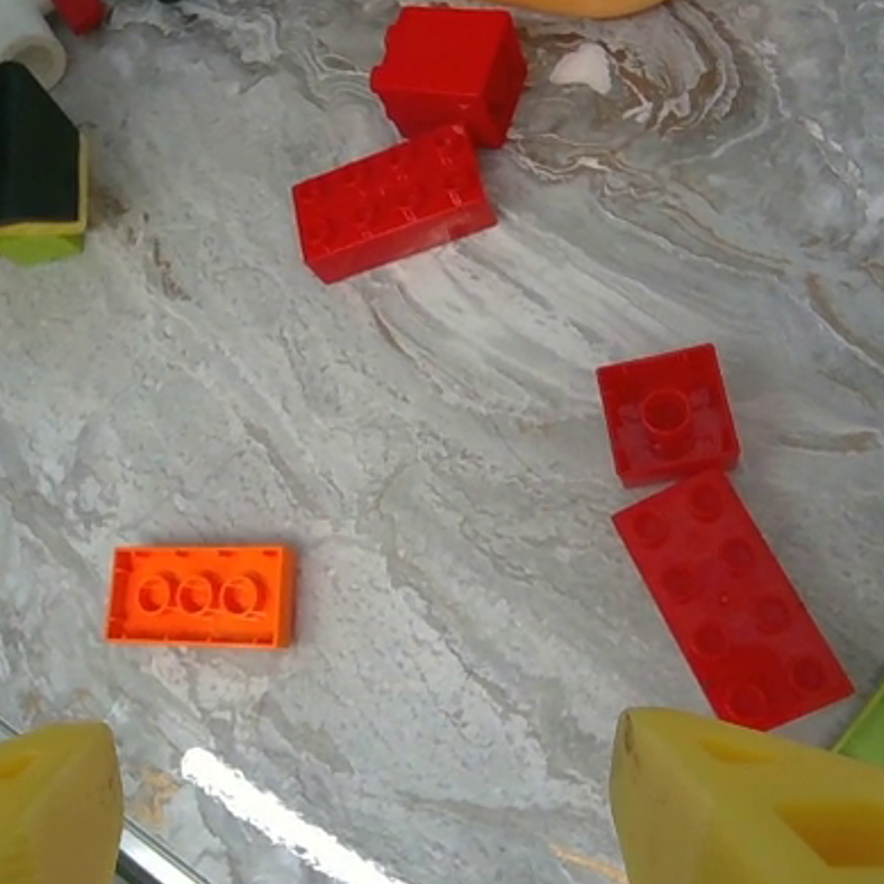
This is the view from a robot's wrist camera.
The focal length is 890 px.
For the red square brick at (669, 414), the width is 3.1 cm.
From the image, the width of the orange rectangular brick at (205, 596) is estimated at 3.3 cm.
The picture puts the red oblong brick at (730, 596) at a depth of 22.1 cm.
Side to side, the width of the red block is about 5.1 cm.
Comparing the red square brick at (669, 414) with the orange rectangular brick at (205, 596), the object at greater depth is the orange rectangular brick.
